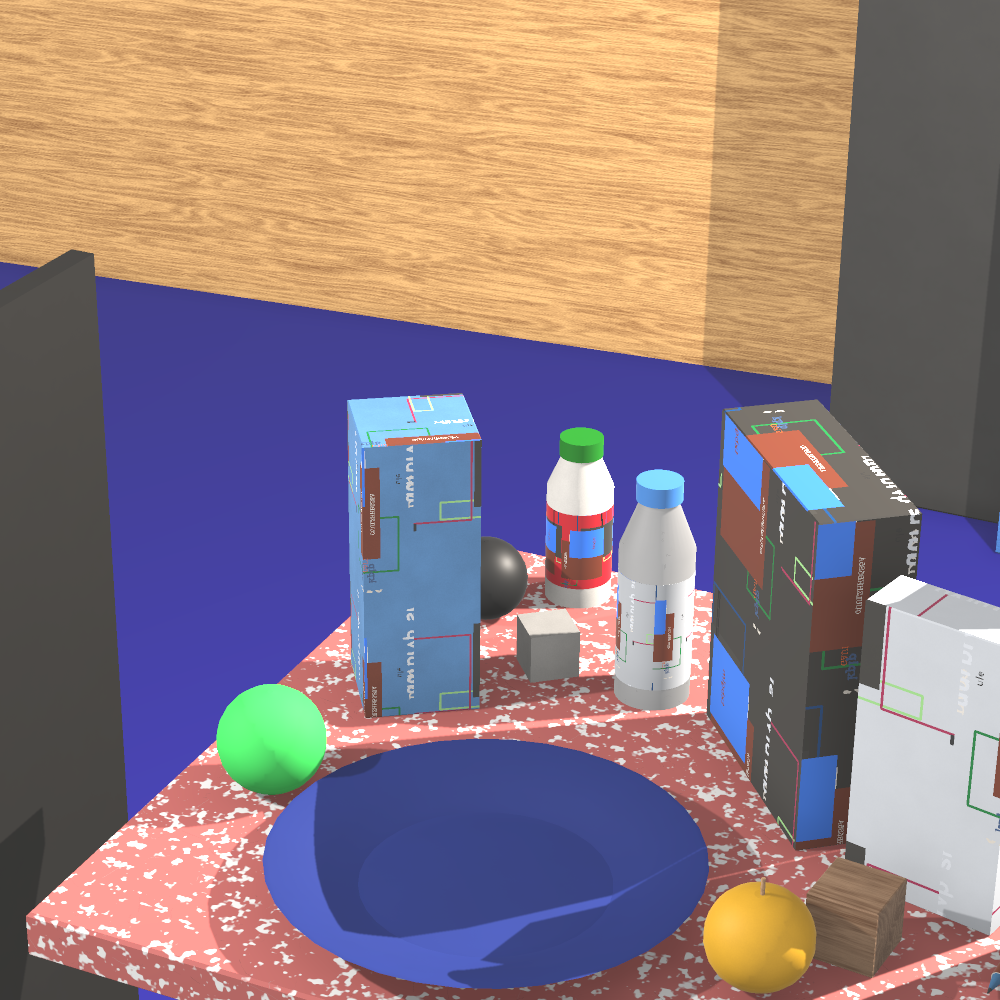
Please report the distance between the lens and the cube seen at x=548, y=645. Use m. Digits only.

1.7

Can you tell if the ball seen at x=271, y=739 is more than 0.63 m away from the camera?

yes

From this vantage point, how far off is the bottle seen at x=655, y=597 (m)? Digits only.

1.7

